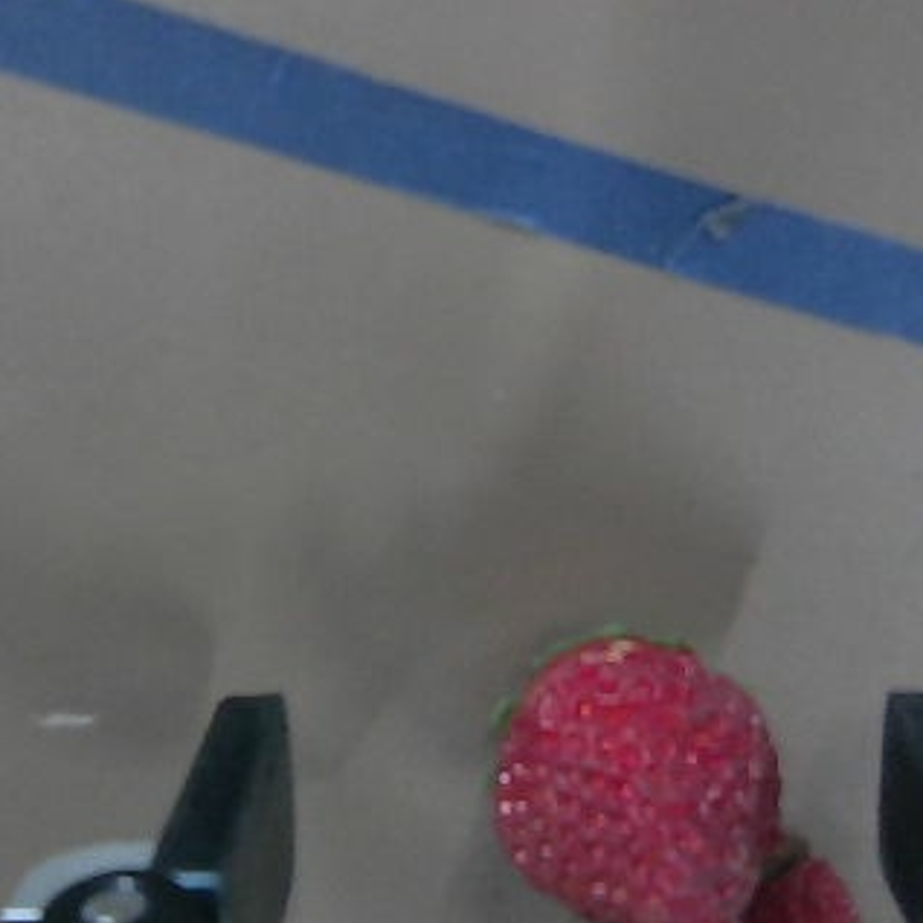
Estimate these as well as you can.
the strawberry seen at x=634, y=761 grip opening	0.030 metres
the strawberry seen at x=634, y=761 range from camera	0.137 metres
